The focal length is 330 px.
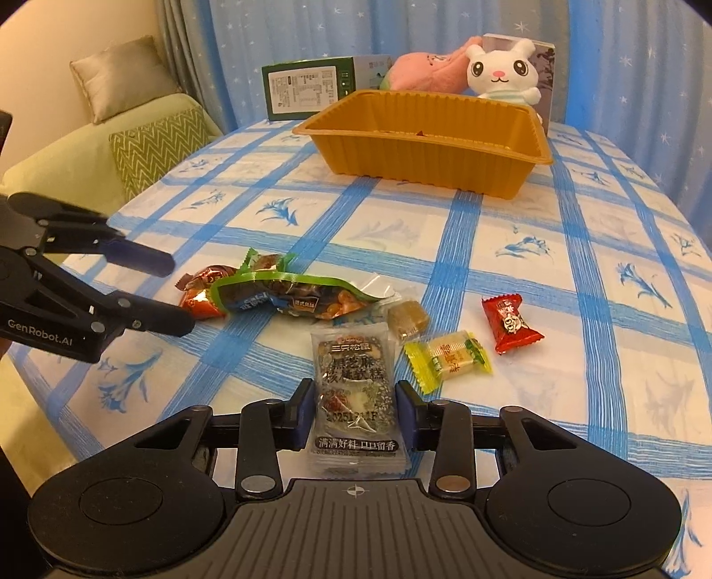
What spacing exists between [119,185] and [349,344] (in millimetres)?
1369

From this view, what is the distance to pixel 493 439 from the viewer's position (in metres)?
0.083

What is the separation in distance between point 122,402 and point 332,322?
0.154m

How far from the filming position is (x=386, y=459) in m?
0.120

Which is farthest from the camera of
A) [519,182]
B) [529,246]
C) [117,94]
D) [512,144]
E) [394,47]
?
[117,94]

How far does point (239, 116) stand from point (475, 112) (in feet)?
4.011

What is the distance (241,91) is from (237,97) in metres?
0.041

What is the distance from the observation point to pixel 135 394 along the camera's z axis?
0.586 ft

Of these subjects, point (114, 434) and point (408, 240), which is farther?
point (408, 240)

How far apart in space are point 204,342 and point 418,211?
0.724ft

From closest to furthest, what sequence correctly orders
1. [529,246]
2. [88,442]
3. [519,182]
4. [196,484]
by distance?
1. [196,484]
2. [88,442]
3. [529,246]
4. [519,182]

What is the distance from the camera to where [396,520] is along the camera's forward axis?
0.157 feet

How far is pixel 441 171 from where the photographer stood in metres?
0.317

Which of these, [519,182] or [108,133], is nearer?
[519,182]

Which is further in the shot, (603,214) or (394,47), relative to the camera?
(394,47)

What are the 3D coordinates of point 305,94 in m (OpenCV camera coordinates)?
(-0.097, -0.419, 0.552)

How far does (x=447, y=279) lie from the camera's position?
23.6cm

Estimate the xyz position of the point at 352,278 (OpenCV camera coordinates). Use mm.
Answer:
(-2, -22, 244)

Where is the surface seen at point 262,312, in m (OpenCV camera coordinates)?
(-0.064, 0.003, 0.224)

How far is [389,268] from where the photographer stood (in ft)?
0.817

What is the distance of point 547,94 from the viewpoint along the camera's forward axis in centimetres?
43.2

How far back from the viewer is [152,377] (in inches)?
7.46

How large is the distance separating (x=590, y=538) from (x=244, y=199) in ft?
1.300
